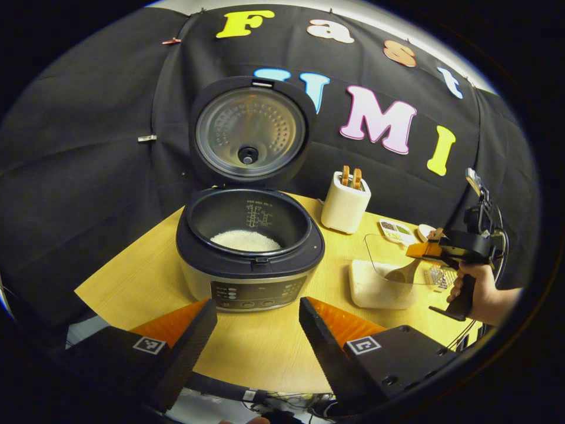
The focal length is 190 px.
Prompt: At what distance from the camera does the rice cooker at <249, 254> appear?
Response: 22.1 centimeters

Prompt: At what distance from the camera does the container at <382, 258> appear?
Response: 49.7 centimeters

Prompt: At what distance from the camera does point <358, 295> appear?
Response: 33.4 centimeters

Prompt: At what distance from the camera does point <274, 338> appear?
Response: 24.1 centimeters

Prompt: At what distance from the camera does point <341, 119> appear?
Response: 69.5 centimeters

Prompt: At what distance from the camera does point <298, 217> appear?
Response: 35.0 centimeters

